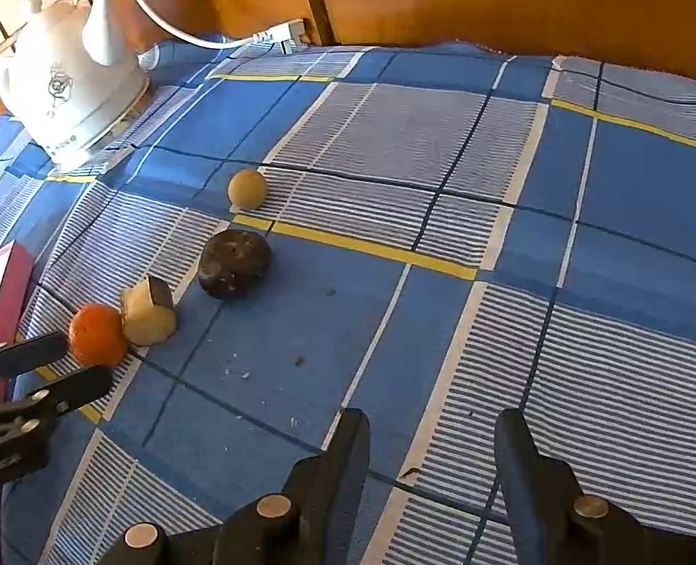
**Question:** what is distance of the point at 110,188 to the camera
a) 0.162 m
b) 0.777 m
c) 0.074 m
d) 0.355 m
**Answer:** d

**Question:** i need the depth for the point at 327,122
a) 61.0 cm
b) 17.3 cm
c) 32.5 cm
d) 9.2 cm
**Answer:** c

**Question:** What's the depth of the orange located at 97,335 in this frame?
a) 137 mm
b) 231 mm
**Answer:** b

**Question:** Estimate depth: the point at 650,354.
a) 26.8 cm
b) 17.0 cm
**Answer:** b

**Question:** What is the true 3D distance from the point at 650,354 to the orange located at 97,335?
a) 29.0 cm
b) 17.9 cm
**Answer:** a

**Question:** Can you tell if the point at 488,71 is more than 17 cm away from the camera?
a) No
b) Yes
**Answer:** b

